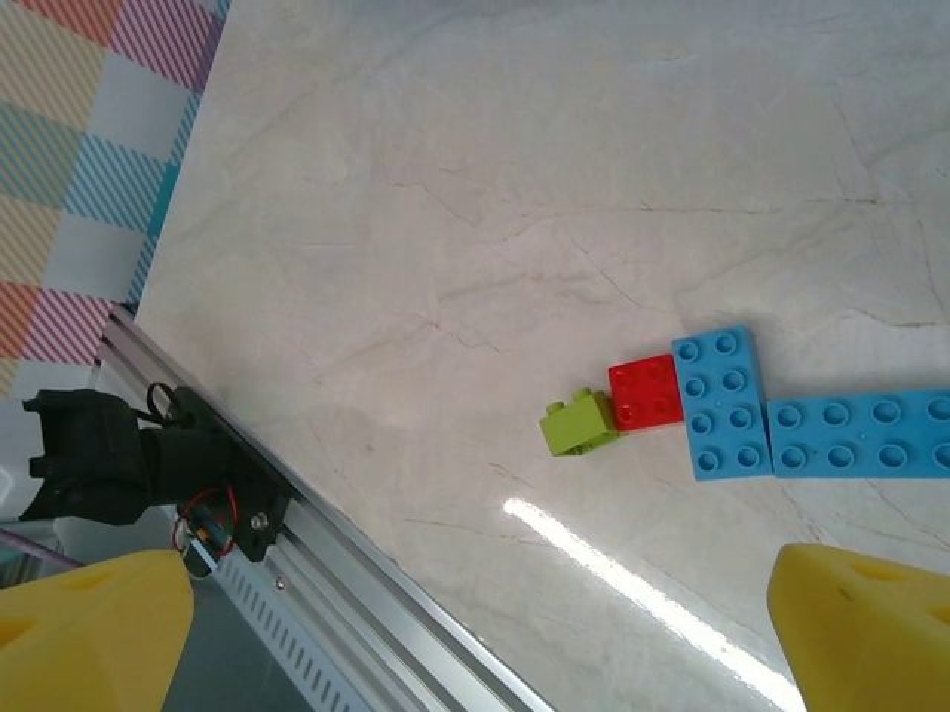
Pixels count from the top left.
Measured left/right from the fingertips, the small red brick at (646, 393) sits 8 cm to the right.
Counting only the direction the gripper points, the small red brick at (646, 393) is ahead of the jaw tips by 17 cm.
Ignoring sideways offset, the loose lime brick at (581, 424) is ahead of the fingertips along the tool axis by 16 cm.
Laterally, the loose lime brick at (581, 424) lies away from the gripper tips by 5 cm to the right.
